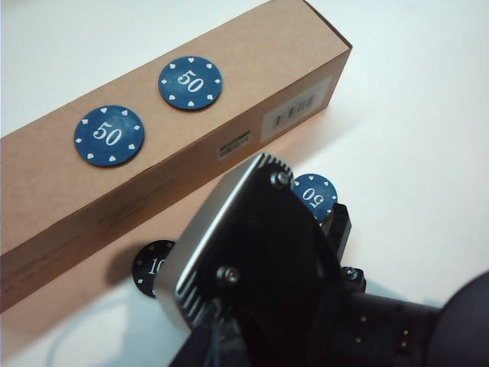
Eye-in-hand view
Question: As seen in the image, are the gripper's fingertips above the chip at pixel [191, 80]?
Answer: No.

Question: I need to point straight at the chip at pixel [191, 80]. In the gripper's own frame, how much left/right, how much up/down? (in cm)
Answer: Left: 3 cm; up: 3 cm.

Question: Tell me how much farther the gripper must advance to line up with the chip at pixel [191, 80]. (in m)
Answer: Around 0.15 m.

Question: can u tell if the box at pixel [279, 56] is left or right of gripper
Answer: Right.

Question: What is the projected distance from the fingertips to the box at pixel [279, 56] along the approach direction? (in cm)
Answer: Around 17 cm.

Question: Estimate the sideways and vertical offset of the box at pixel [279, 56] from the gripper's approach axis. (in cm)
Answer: Right: 3 cm; up: 4 cm.

